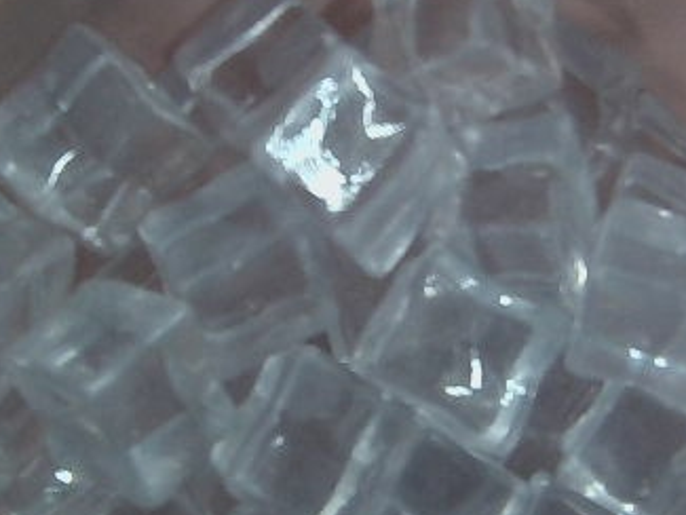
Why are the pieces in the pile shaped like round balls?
They are not round; they are roughly cube-shaped.
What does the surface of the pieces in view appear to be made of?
Clear ice or transparent plastic
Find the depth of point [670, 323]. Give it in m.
about 0.142 m
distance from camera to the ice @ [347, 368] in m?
about 0.147 m
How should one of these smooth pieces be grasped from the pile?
Gently, by two opposite sides
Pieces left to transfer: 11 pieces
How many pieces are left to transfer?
There are 11 pieces left to transfer.
